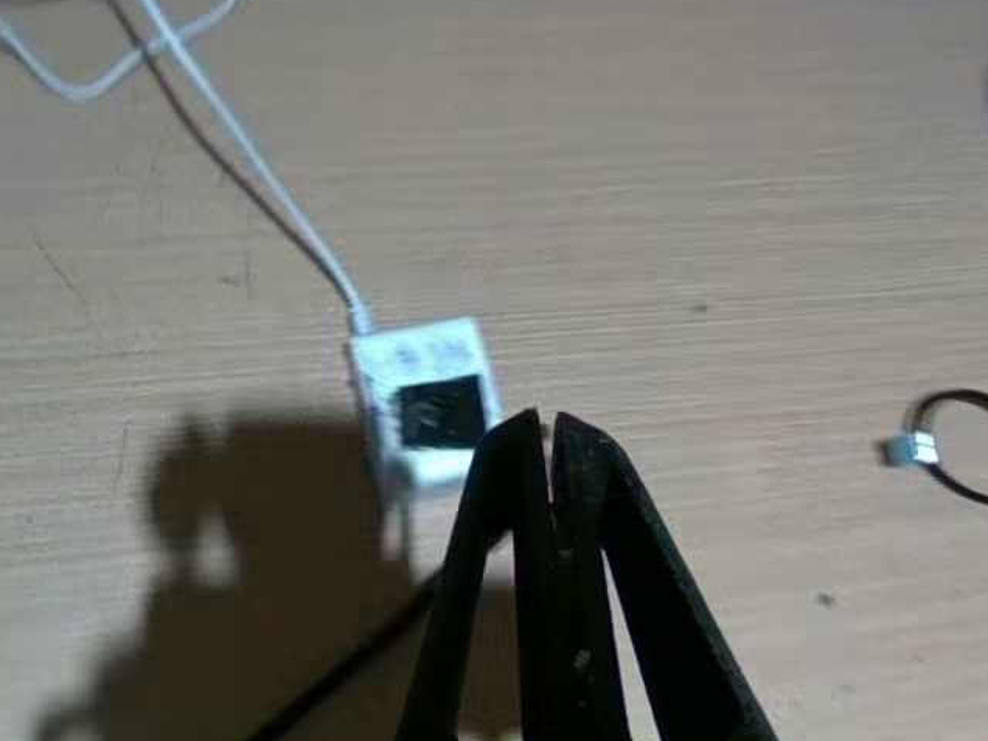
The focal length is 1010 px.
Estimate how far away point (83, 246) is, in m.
0.355
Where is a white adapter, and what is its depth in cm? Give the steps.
Location: (420, 362)
Endpoints: (363, 420), (495, 392)
Apparent size = sqrt((495 - 363)^2 + (420 - 392)^2) = 135 px
True size ≈ 4.3 cm
Distance from the camera = focal length * true size / apparent size = 1010 * 4.3 / 135 = 32.2 cm
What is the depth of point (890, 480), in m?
0.370
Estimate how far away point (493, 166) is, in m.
0.386
